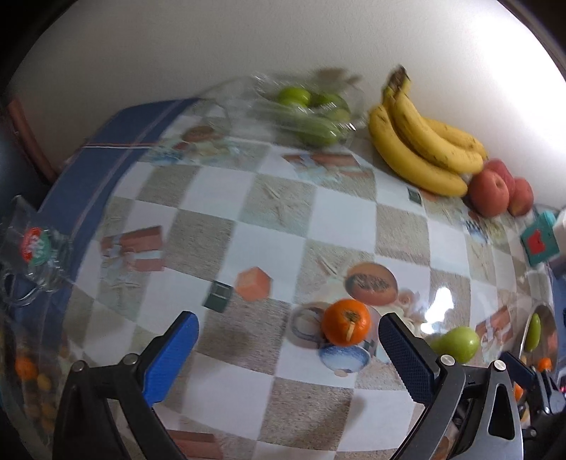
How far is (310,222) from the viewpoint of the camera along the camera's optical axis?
0.206 meters

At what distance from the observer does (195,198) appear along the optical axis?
0.210 m

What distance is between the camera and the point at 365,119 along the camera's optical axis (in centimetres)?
21.2

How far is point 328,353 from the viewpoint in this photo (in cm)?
16.0

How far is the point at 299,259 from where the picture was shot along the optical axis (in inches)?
7.54

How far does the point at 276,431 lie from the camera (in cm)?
12.8

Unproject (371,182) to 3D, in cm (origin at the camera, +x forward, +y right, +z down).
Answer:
(23.4, 9.9, -7.9)

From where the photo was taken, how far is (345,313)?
0.145 m

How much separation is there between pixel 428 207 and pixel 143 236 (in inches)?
12.93

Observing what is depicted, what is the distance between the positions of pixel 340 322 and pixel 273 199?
0.438ft

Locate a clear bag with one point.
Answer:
(277,121)

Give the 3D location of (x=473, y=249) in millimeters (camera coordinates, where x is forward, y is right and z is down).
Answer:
(203, 240, 1)

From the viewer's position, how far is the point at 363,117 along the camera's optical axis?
0.692 ft

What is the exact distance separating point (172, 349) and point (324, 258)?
0.147 meters

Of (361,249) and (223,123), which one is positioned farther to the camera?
(223,123)

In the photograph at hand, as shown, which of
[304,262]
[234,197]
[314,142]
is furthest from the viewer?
[314,142]

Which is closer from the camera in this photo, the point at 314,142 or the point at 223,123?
the point at 314,142

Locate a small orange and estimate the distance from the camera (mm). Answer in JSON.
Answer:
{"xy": [347, 322], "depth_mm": 141}

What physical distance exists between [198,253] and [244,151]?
14.0 centimetres
